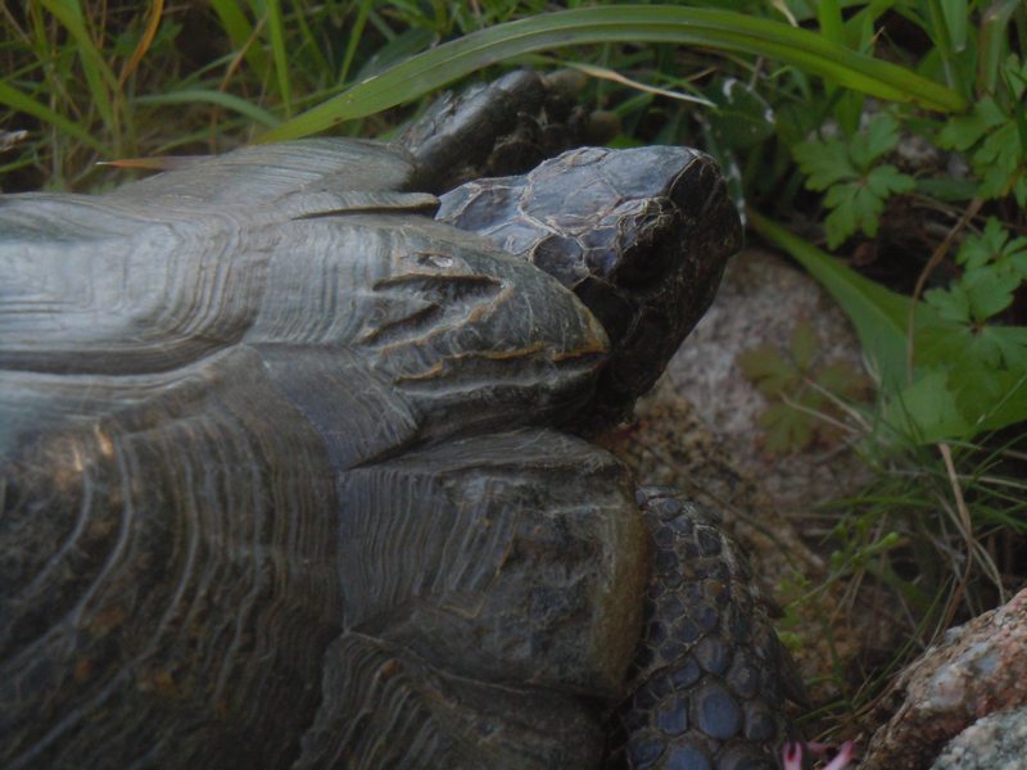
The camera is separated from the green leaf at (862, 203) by 34.8 centimeters.
